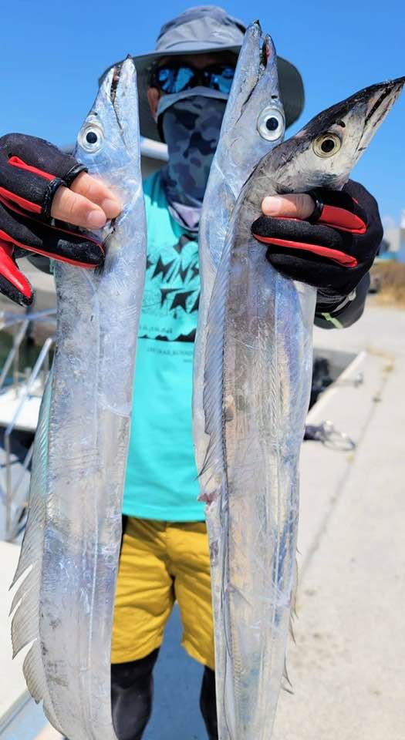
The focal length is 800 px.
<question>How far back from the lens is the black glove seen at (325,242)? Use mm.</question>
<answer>I'd estimate 918 mm.</answer>
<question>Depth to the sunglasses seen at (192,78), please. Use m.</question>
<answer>Maybe 1.257 m.</answer>
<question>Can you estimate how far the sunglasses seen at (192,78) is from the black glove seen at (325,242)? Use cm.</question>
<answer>Estimated: 48.7 cm.</answer>
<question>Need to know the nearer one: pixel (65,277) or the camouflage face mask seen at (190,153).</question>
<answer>Pixel (65,277) is the nearer one.</answer>
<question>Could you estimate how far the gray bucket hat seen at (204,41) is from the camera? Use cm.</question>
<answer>Roughly 122.8 cm from the viewpoint.</answer>
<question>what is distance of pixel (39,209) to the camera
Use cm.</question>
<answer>That's 93.2 cm.</answer>
